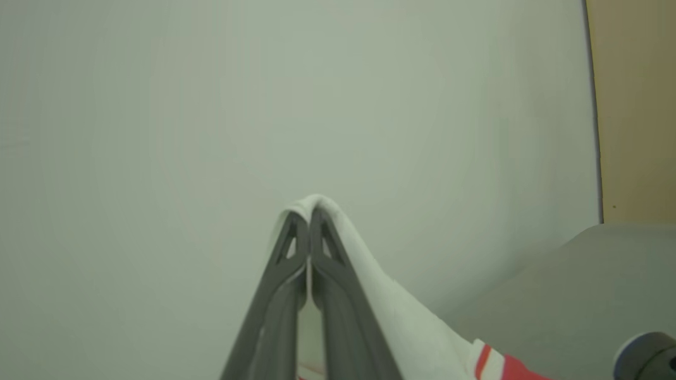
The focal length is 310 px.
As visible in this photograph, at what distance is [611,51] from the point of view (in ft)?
3.39

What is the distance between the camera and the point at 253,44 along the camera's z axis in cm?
63.3

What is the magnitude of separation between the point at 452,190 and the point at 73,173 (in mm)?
912

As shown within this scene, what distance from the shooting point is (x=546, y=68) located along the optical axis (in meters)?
1.10

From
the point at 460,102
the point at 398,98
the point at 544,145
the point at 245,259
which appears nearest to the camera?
the point at 245,259

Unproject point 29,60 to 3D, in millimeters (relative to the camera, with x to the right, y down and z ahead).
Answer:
(-510, -217, 452)

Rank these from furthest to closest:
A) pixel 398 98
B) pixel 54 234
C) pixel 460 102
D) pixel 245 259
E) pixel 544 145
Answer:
1. pixel 544 145
2. pixel 460 102
3. pixel 398 98
4. pixel 245 259
5. pixel 54 234

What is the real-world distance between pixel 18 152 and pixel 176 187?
0.25 metres

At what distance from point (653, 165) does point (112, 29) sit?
150.9 cm

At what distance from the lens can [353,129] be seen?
767mm

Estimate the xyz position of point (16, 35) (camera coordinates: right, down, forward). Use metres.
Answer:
(-0.527, -0.256, 0.442)

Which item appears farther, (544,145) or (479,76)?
(544,145)

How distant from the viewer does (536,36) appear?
1068 mm

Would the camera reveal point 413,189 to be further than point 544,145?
No

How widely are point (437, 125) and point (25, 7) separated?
3.012 ft

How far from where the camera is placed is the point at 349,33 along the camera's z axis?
2.420 ft

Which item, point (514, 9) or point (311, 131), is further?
point (514, 9)

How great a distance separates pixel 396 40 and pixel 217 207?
60.6cm

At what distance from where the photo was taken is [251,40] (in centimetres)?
63.1

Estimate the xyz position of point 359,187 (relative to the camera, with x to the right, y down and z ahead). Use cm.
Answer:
(5.4, -0.5, 78.6)

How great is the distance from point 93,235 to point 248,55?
457 mm

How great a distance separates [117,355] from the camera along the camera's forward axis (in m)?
0.52

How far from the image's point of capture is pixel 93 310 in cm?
50.5
